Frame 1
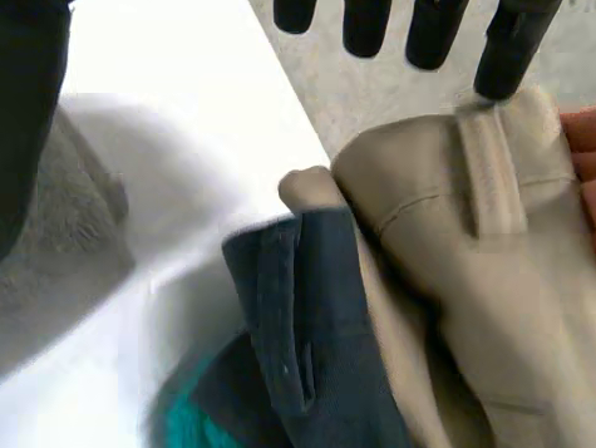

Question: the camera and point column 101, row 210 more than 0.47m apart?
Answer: no

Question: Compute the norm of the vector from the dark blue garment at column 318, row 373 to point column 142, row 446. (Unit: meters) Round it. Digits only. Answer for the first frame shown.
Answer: 0.08

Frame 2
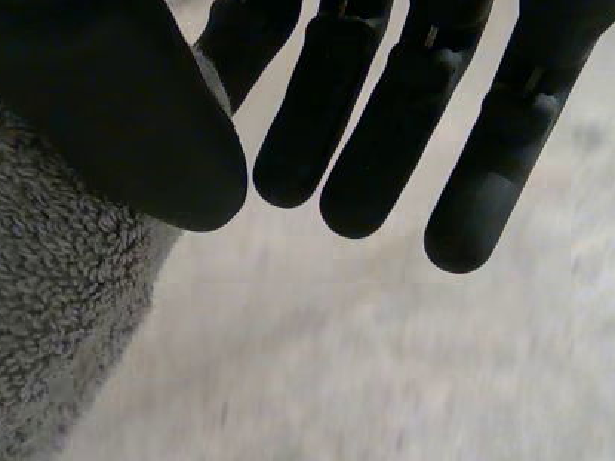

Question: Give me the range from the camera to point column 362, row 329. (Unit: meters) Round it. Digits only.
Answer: 0.66

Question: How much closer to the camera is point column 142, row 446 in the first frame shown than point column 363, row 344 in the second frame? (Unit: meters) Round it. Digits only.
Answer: 0.48

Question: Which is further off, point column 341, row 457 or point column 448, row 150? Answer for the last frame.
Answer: point column 448, row 150

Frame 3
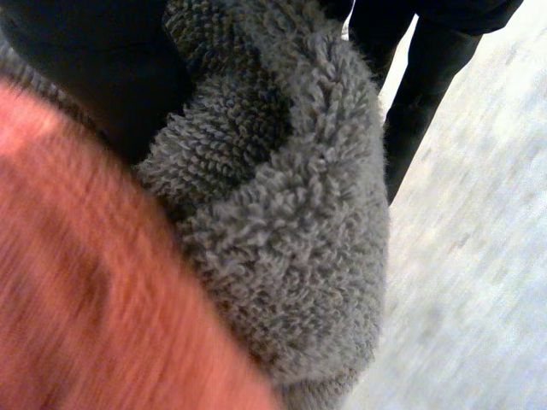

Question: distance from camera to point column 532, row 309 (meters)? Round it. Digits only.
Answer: 0.43

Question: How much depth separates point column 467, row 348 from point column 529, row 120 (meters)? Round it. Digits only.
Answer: 0.07

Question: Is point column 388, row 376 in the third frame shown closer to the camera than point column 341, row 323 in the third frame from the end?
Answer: no

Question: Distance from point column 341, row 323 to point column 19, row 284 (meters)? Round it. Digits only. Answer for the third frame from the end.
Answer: 0.10

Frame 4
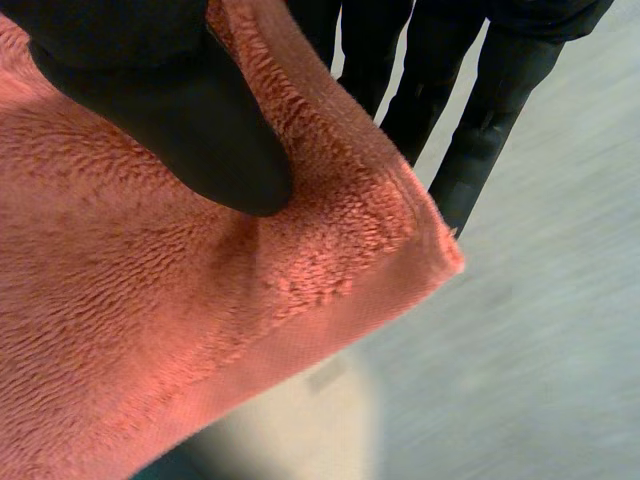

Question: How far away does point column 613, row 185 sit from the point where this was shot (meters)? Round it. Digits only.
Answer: 0.53

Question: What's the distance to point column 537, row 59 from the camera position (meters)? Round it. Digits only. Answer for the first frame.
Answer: 0.47

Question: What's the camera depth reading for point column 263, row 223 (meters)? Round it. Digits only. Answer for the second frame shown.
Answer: 0.73

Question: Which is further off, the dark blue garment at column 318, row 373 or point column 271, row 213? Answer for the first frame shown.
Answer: point column 271, row 213

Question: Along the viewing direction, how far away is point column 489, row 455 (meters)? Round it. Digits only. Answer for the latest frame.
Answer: 0.69

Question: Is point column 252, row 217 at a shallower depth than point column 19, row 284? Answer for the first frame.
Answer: no

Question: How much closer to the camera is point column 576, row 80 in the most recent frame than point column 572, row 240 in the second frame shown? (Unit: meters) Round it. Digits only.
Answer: 0.24

